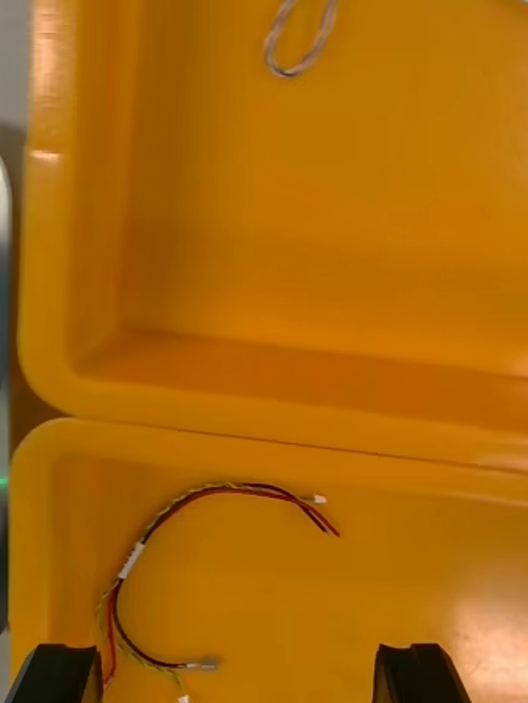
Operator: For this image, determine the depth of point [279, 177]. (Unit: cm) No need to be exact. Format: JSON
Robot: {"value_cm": 27}
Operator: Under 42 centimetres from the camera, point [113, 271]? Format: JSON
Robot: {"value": true}
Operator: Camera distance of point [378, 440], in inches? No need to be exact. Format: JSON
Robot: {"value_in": 9}
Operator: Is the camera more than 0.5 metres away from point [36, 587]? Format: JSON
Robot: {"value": false}
